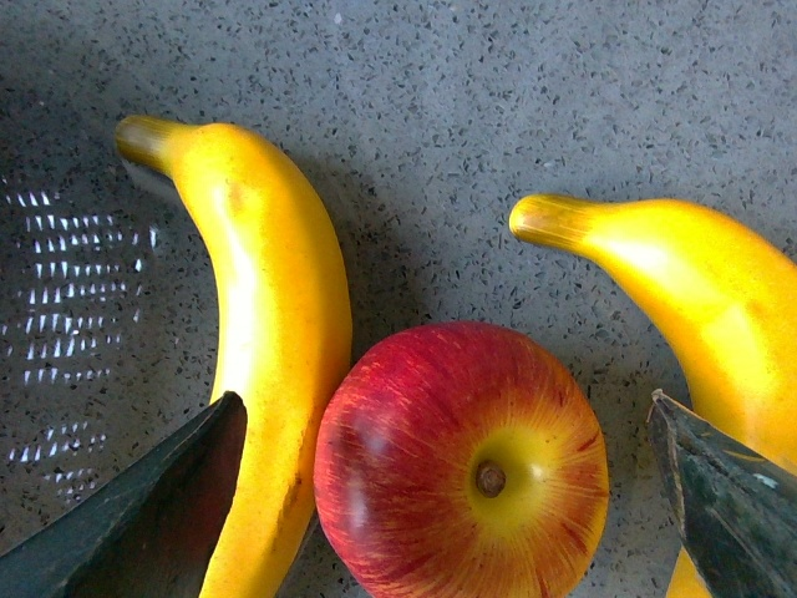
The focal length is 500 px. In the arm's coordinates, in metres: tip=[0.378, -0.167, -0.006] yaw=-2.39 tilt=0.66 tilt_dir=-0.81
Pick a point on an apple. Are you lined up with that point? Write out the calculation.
Apple: pixel (461, 462)
Spot straight below the gripper: (440, 409)
Error right in the image ≈ 0.005 m
Error up in the image ≈ -0.011 m
Image right, in the arm's axes = (cos(yaw), sin(yaw)) = (cos(-2.39), sin(-2.39)) = (-0.731, -0.683)
Image up, in the arm's axes = (-sin(yaw), cos(yaw)) = (0.683, -0.731)
Move = error right × image right + error up × image up = 0.005 × (-0.731, -0.683) + (-0.011) × (0.683, -0.731) = (-0.011, 0.005) m
New position = tip + move = (0.378, -0.167) + (-0.011, 0.005) = (0.367, -0.162) m
Distance to move = √((-0.011)² + 0.005²) = 0.012 m
Lined up (within 0.02 m)? 0.012 < 0.02, so yes
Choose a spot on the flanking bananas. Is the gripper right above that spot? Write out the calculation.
Flanking bananas: pixel (268, 313)
Spot straight below the gripper: (440, 409)
Error right in the image ≈ -0.046 m
Error up in the image ≈ 0.024 m
Image right, in the arm's axes = (cos(yaw), sin(yaw)) = (cos(-2.39), sin(-2.39)) = (-0.731, -0.683)
Image up, in the arm's axes = (-sin(yaw), cos(yaw)) = (0.683, -0.731)
Move = error right × image right + error up × image up = -0.046 × (-0.731, -0.683) + 0.024 × (0.683, -0.731) = (0.050, 0.014) m
New position = tip + move = (0.378, -0.167) + (0.050, 0.014) = (0.428, -0.153) m
Distance to move = √(0.050² + 0.014²) = 0.052 m
Lined up (within 0.02 m)? 0.052 ≥ 0.02, so no
